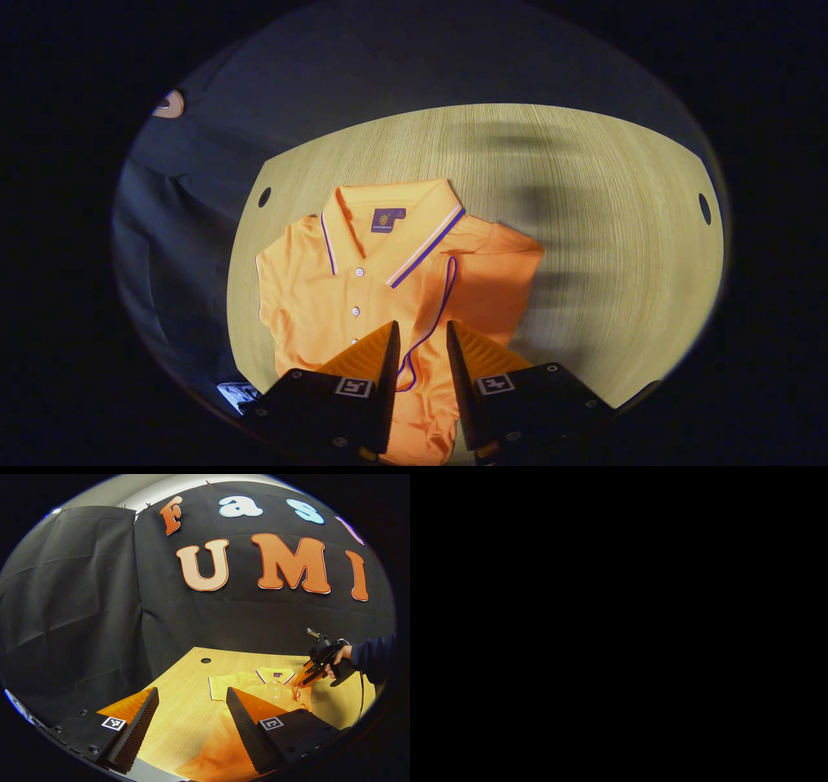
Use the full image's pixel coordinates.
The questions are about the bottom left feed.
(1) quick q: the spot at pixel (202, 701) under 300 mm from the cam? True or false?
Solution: false
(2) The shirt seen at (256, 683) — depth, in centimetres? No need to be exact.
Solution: The distance from the camera to the shirt seen at (256, 683) is 49 cm.
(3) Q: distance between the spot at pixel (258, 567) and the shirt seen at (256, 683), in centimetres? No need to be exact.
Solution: The spot at pixel (258, 567) and the shirt seen at (256, 683) sit about 57 cm from each other.
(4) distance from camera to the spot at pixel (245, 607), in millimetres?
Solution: From where the picture was taken, the spot at pixel (245, 607) is about 651 mm away.
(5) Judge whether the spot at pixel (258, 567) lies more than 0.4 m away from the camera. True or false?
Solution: true
